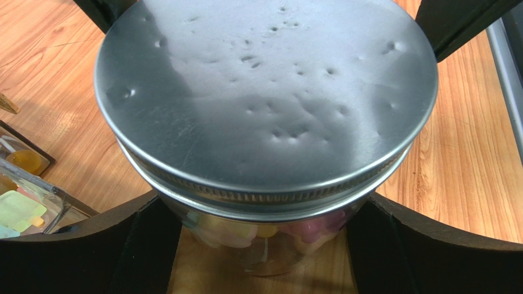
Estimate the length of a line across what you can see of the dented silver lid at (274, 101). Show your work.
Physical size ~ 7.5 cm
Endpoints: (97, 101), (434, 101)
Size in the image = 434 - 97 = 337 px
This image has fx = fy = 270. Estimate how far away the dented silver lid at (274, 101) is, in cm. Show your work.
Depth = focal length * physical size / size in the image = 270 * 7.5 / 337 = 6.0 cm
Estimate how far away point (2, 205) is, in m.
0.135
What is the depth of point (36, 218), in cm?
13.0
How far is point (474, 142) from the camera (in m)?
0.168
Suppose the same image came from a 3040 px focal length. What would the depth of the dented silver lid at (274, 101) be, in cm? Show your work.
Depth = focal length * physical size / size in the image = 3040 * 7.5 / 337 = 67.7 cm
